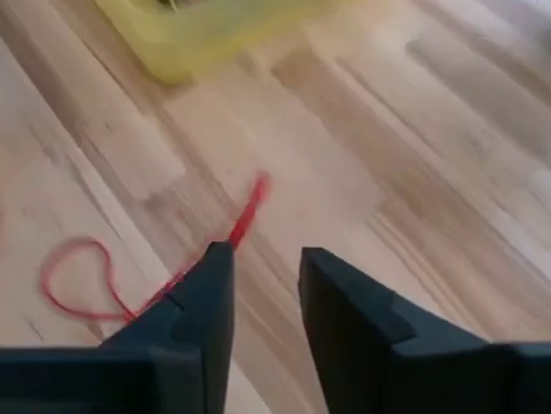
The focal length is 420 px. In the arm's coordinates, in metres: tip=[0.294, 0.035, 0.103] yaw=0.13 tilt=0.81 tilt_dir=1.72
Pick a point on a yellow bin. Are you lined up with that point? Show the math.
Yellow bin: at (180, 38)
Going straight down, the gripper lands at: (256, 320)
Offset right in the picture ≈ -0.042 m
Offset up in the picture ≈ 0.148 m
Picture right, in the arm's axes = (cos(yaw), sin(yaw)) = (cos(0.13), sin(0.13)) = (0.992, 0.130)
Picture up, in the arm's axes = (-sin(yaw), cos(yaw)) = (-0.130, 0.992)
Move = offset right · picture right + offset up · picture up = -0.042 · (0.992, 0.130) + 0.148 · (-0.130, 0.992) = (-0.061, 0.141) m
Goal = tip + move = (0.294, 0.035) + (-0.061, 0.141) = (0.233, 0.176) m
Length of the move = √((-0.061)² + 0.141²) = 0.154 m
Lined up (within 0.02 m)? 0.154 ≥ 0.02, so no
